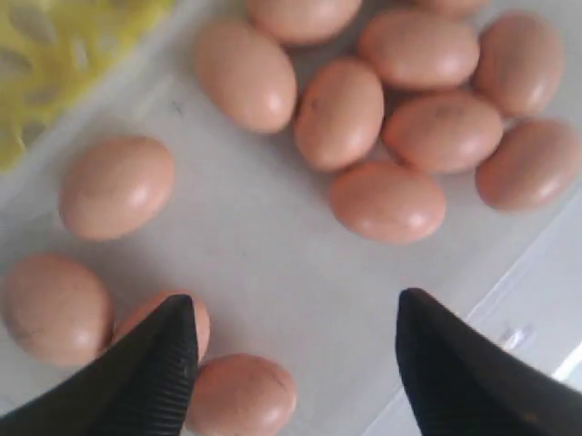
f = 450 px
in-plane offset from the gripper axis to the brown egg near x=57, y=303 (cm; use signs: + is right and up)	[-10.4, -4.0]
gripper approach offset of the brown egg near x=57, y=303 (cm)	7.4
